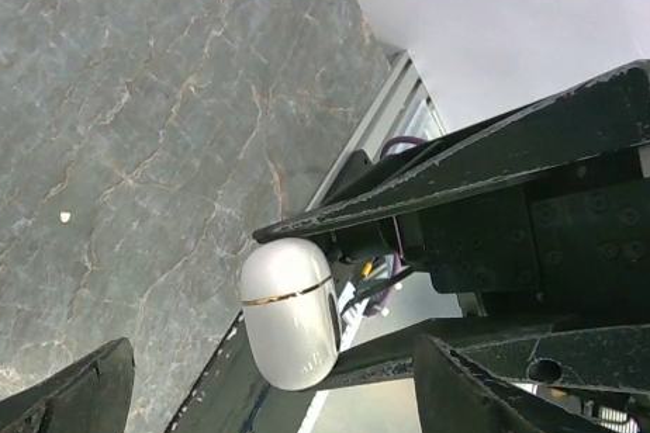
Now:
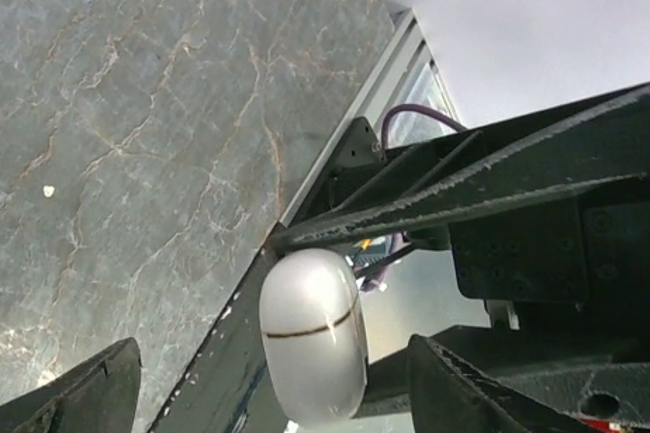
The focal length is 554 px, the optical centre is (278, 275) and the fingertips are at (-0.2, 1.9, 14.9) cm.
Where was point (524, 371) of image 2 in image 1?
[477, 342]
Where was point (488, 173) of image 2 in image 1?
[437, 168]
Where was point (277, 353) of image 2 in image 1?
[252, 319]
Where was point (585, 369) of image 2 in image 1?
[530, 338]
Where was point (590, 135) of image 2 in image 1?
[518, 133]
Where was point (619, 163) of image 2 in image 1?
[545, 156]
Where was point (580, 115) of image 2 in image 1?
[511, 117]
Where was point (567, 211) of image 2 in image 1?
[517, 206]
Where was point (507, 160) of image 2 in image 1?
[452, 157]
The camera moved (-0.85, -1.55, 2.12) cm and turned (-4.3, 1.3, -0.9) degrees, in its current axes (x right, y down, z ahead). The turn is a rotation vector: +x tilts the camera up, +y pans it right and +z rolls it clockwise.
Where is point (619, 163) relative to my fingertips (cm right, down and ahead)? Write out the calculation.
Same point in image 1: (545, 156)
Lens distortion: small
Without the rotation = (545, 156) rotated by (4.3, -1.3, 0.9) degrees = (537, 117)
Shift in x = 537 - 619 = -82 px
Pixels from centre = 537 - 278 = 259 px
Depth = (focal length · move right - pixels from centre · move ahead) / shift = (554 · (-0.85) - 259 · 2.12) / (-82) = (-470.9 - 549.08) / (-82) = -1019.98 / (-82) = 12.4 cm
Right of the camera = (x - centre x) · depth / focal length = (619 - 278) · 12.4 / 554 = 7.6 cm
Down from the camera = (y - centre y) · depth / focal length = (163 - 275) · 12.4 / 554 = -2.5 cm
Offset = (right, down, depth) - fingertips = (7.6, -2.5, 12.4) - (-0.2, 1.9, 14.9) = (7.8, -4.4, -2.5) cm
Between the fingers? no
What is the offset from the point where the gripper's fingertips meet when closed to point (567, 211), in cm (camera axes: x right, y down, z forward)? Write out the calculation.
Same point in image 1: (517, 206)
Lens distortion: small
Without the rotation = (517, 206) rotated by (4.3, -1.3, 0.9) degrees = (506, 168)
Shift in x = 506 - 567 = -61 px
Pixels from centre = 506 - 278 = 228 px
Depth = (focal length · move right - pixels from centre · move ahead) / shift = (554 · (-0.85) - 228 · 2.12) / (-61) = (-470.9 - 483.36) / (-61) = -954.26 / (-61) = 15.6 cm
Right of the camera = (x - centre x) · depth / focal length = (567 - 278) · 15.6 / 554 = 8.1 cm
Down from the camera = (y - centre y) · depth / focal length = (211 - 275) · 15.6 / 554 = -1.8 cm
Offset = (right, down, depth) - fingertips = (8.1, -1.8, 15.6) - (-0.2, 1.9, 14.9) = (8.3, -3.7, 0.7) cm
Between the fingers? no
